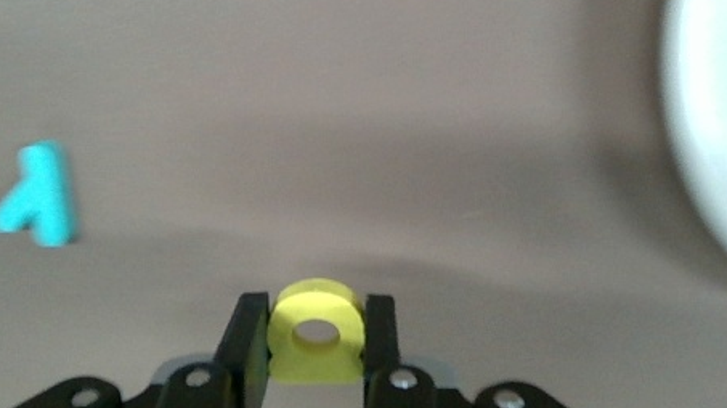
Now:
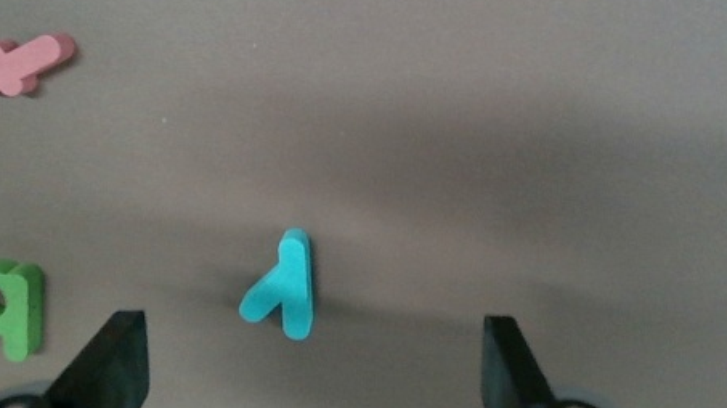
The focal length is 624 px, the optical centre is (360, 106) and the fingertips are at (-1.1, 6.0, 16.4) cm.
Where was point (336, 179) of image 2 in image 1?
[78, 87]
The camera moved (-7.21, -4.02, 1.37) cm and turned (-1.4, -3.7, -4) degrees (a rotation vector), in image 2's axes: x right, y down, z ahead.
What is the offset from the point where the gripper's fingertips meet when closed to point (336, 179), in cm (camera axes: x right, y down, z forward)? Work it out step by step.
Match in image 1: (78, 87)
Lens distortion: small
Without the rotation = (78, 87) rotated by (1.4, 3.7, 4) degrees = (127, 55)
Disparity in x = 127 - 336 = -209 px
Pixels from centre = 127 - 360 = -233 px
Depth = (focal length * move right - pixels from centre * move ahead) / disparity = (624 * (-7.21) - (-233) * 1.37) / (-209) = (-4499.04 - (-319.21)) / (-209) = -4179.83 / (-209) = 20.0 cm
Right of the camera = (x - centre x) * depth / focal length = (336 - 360) * 20.0 / 624 = -0.8 cm
Down from the camera = (y - centre y) * depth / focal length = (179 - 106) * 20.0 / 624 = 2.3 cm
Offset = (right, down, depth) - fingertips = (-0.8, 2.3, 20.0) - (-1.1, 6.0, 16.4) = (0.3, -3.7, 3.6) cm
Between the fingers? no
